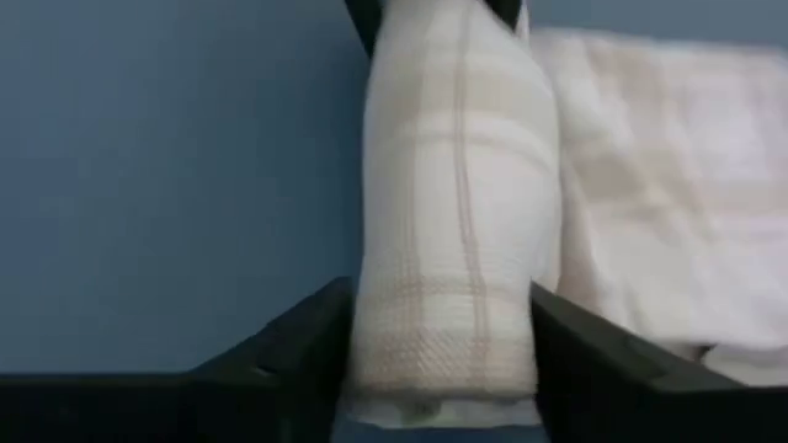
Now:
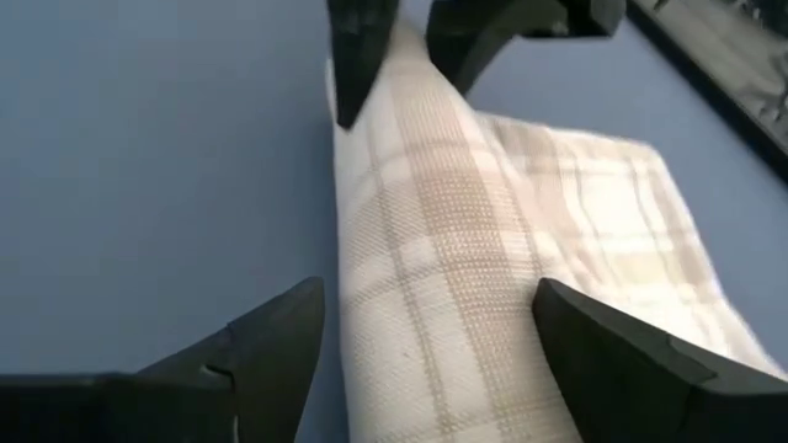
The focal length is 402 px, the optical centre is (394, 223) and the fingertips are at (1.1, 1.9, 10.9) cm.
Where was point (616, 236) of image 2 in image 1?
[722, 161]
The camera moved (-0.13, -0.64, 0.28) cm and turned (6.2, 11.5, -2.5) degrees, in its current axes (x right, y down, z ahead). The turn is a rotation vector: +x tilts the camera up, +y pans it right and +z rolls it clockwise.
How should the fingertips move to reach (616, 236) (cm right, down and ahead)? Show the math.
In image 1: (722, 161)
Lens distortion: small, but the parallax is too slight for a reliable depth
Depth by eye ≈ 20.8 cm
Right of the camera = (x − centre x) × depth ÷ focal length = (616 − 394) × 20.8 ÷ 402 = 11.5 cm
Down from the camera = (y − centre y) × depth ÷ focal length = (236 − 223) × 20.8 ÷ 402 = 0.7 cm
From the fingertips = (right, down, depth) − fingertips = (11.5, 0.7, 20.8) − (1.1, 1.9, 10.9) = (10.4, -1.2, 9.9) cm
Is that point where the fingertips would close? no
